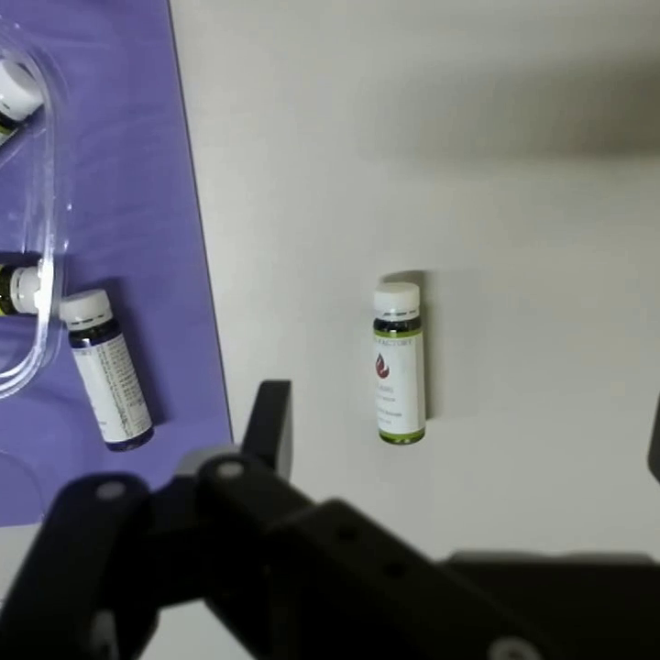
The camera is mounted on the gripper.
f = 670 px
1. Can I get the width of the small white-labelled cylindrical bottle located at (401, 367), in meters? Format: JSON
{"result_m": 0.025}
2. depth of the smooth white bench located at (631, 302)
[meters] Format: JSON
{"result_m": 0.334}
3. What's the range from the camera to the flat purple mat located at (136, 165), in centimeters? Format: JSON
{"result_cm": 31.0}
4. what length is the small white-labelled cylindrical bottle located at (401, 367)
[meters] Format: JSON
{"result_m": 0.081}
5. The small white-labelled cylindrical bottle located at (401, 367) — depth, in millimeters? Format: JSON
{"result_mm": 319}
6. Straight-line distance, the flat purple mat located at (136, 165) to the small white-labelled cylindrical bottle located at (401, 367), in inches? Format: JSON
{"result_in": 6.1}
